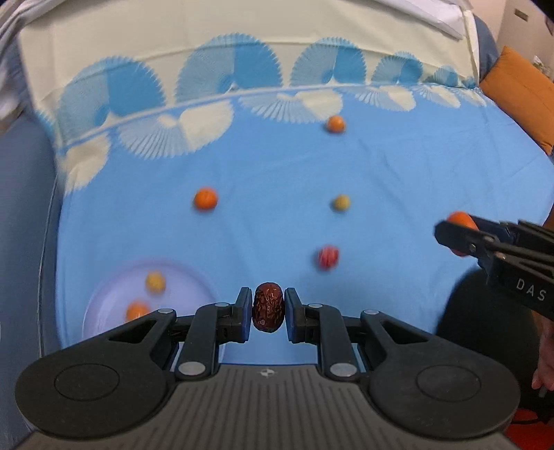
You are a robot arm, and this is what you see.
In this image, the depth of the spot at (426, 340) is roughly 68 millimeters.
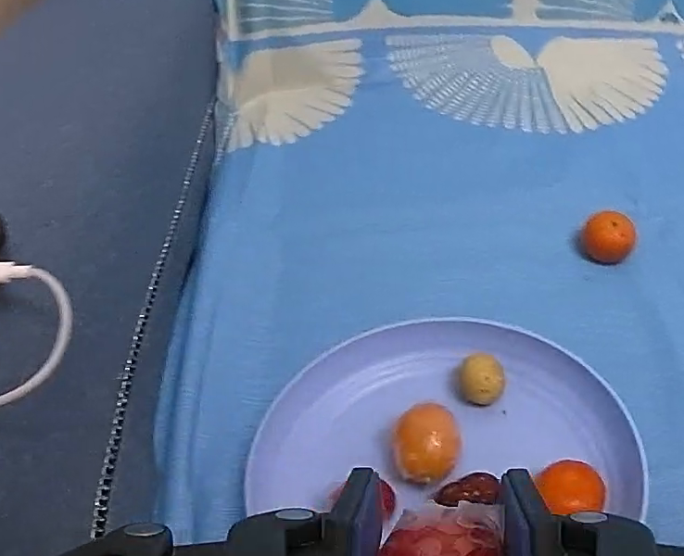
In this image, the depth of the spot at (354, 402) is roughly 388 millimeters.
